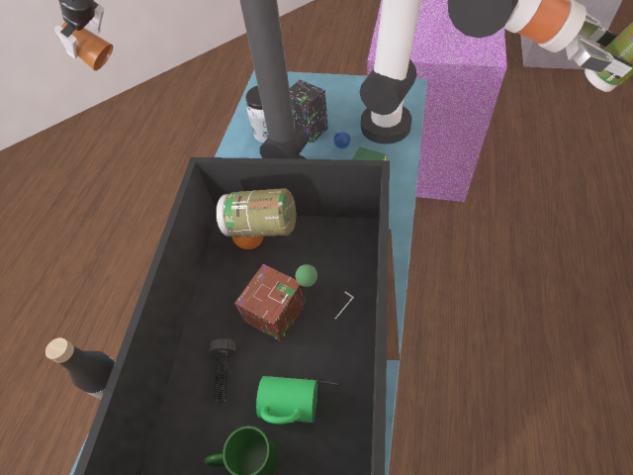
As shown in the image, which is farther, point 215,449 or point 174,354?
point 174,354

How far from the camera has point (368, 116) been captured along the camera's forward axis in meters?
1.110

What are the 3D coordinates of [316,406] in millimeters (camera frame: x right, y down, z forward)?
(-1, 288, 744)

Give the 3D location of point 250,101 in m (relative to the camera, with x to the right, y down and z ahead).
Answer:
(-0.158, -0.327, 1.044)

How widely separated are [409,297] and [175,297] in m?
1.181

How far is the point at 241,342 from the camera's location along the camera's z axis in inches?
32.52

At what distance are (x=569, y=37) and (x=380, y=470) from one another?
70.4cm

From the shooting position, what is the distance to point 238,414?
0.753m

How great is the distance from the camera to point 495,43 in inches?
60.10

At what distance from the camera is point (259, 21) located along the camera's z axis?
70.7 cm

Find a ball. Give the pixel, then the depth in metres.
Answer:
(306, 275), 0.763 metres

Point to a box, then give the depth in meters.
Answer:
[271,302], 0.776 meters

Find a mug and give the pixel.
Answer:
[287,400]

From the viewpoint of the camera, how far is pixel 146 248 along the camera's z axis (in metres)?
2.039

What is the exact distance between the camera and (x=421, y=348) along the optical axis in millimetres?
1663

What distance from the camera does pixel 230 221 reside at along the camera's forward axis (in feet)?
2.667

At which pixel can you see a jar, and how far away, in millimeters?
(619,50), 712 millimeters

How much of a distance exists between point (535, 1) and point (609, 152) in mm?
1844

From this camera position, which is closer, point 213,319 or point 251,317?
point 251,317

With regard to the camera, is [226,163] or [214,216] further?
[214,216]

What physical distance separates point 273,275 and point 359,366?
0.744ft
